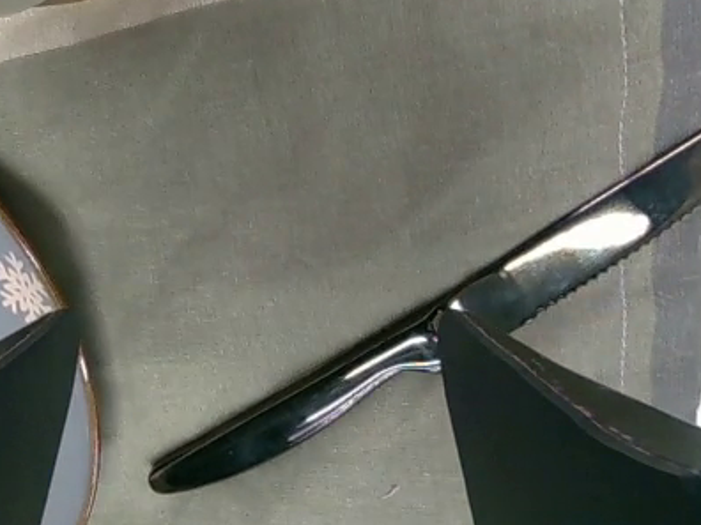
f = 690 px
Q1. Gripper's trailing side when heading for the knife @ (623, 216), camera view: left or right?
[A] left
[B] right
A1. [A] left

Q2. The knife @ (623, 216) lands on which side, left or right, if the image is flipped top-to-bottom?
[A] left
[B] right
A2. [B] right

